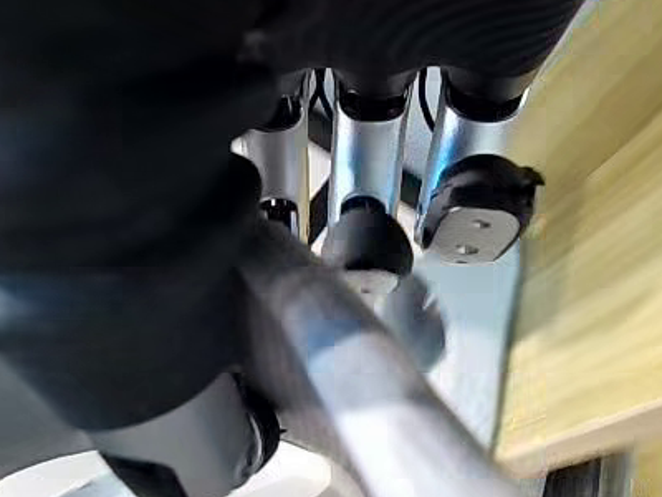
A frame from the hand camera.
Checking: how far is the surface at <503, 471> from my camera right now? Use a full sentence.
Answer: In this image, the depth of the surface at <503, 471> is roughly 5.1cm.
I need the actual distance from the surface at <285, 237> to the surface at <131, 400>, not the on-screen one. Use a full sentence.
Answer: As the crow flies, the surface at <285, 237> to the surface at <131, 400> is 3.2cm.
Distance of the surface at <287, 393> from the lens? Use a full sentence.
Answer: The camera is separated from the surface at <287, 393> by 7.6cm.
